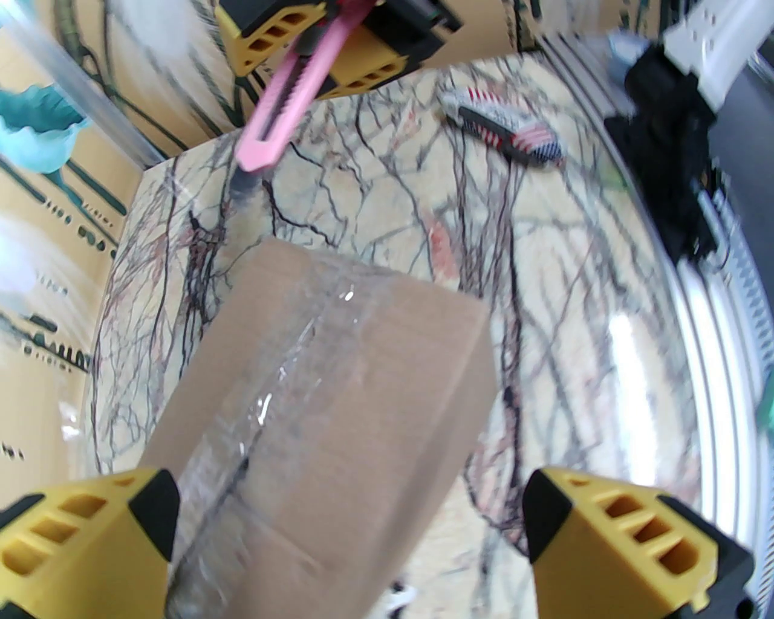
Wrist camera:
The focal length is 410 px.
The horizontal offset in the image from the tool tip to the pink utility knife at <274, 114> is 3 centimetres left.
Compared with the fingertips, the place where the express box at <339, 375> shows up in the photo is higher.
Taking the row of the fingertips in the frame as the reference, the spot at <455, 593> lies below it.
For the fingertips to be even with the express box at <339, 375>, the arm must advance 8 centimetres.
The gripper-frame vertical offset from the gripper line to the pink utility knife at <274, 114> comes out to 8 centimetres up.
